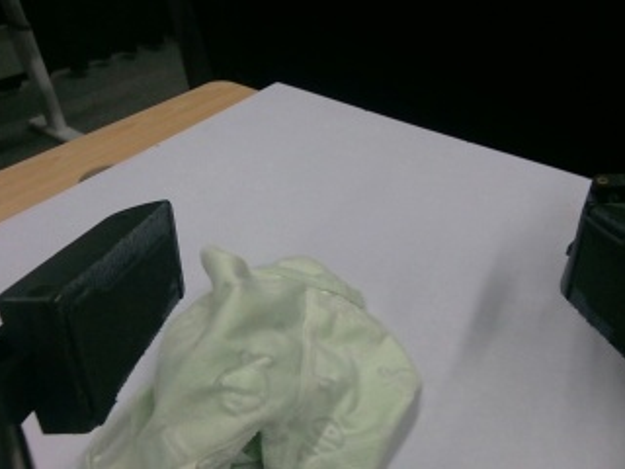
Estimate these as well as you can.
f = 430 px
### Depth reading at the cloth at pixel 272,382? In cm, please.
18.0 cm

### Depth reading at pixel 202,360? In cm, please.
17.3 cm

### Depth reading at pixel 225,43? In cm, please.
129.3 cm

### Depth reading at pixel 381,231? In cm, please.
33.5 cm

